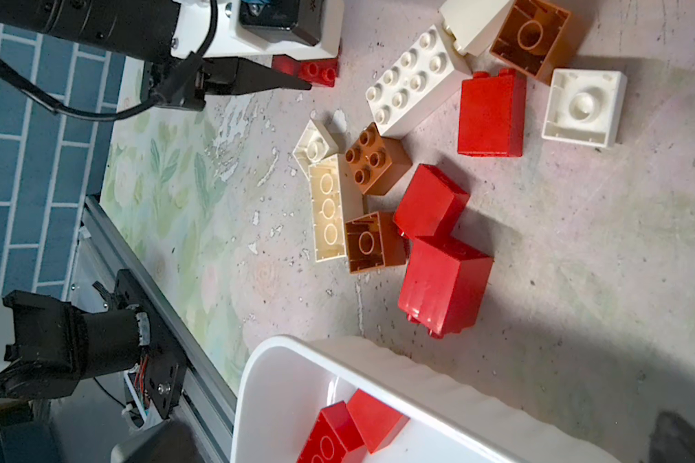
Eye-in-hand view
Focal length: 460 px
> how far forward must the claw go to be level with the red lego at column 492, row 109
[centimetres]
16.9 cm
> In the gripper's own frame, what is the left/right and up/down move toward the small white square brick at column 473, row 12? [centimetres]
3.5 cm to the right, 4.6 cm up
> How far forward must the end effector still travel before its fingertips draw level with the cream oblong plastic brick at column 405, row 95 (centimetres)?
20.7 cm
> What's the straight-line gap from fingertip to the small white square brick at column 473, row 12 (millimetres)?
212 mm
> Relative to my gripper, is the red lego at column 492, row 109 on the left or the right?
right
